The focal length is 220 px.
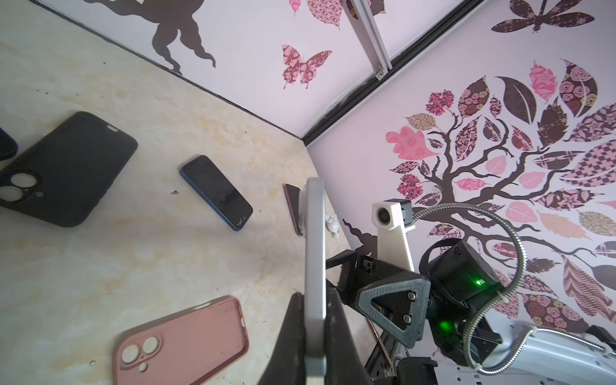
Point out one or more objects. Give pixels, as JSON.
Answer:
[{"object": "ribbed metal conduit", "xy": [521, 253]}]

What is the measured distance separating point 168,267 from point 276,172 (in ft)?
1.231

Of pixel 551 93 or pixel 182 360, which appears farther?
pixel 551 93

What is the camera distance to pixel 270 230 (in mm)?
481

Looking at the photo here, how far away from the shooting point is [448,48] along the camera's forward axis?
731 millimetres

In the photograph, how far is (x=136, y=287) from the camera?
250 mm

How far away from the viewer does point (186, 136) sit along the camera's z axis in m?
0.425

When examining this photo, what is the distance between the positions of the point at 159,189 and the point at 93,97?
15.7cm

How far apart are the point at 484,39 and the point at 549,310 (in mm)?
747

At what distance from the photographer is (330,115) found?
928mm

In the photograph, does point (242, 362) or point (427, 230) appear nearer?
point (242, 362)

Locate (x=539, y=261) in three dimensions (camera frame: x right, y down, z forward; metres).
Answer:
(0.603, 0.194, 0.567)

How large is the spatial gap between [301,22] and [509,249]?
0.821m

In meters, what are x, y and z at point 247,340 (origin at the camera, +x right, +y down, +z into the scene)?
(-0.095, 0.215, 0.315)

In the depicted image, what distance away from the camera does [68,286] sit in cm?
21.0

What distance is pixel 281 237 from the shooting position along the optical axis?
0.495 m

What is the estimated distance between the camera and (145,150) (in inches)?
13.47

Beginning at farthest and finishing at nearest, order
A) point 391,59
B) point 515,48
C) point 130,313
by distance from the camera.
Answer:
point 391,59
point 515,48
point 130,313
